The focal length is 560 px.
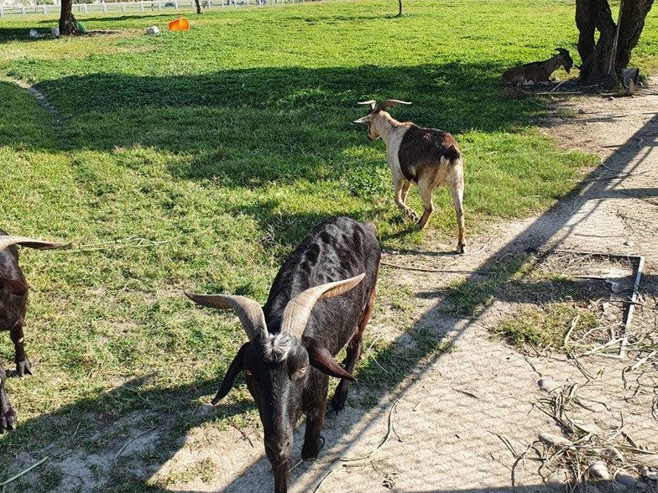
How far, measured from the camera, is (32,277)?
5680 mm

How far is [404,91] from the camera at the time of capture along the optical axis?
13.2 meters

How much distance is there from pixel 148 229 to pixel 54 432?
123 inches

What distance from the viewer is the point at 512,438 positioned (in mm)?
3891

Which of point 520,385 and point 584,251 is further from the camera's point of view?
point 584,251

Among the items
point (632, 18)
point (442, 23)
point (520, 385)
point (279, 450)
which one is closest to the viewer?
point (279, 450)

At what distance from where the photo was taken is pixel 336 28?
2664 centimetres

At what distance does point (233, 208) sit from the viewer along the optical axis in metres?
7.12

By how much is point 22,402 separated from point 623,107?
12.4 m

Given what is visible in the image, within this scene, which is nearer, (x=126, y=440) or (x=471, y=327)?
(x=126, y=440)

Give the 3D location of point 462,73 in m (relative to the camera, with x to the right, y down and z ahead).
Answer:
(3.70, -4.84, 15.46)

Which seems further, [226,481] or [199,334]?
[199,334]

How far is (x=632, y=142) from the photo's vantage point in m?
9.76

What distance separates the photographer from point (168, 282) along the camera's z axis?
5.68 m

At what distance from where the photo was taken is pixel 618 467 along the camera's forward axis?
11.8 ft

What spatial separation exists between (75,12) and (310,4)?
20.0 metres

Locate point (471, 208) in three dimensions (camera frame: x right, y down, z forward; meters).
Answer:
(1.84, -0.50, 7.26)

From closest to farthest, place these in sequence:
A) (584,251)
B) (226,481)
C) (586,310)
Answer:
(226,481), (586,310), (584,251)

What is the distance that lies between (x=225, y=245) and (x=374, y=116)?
266cm

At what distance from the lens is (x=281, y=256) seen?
6079 mm

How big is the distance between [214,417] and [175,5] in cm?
5205

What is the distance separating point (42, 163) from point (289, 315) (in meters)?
7.21

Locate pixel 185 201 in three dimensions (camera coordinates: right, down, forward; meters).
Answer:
(-1.90, -0.60, 7.28)
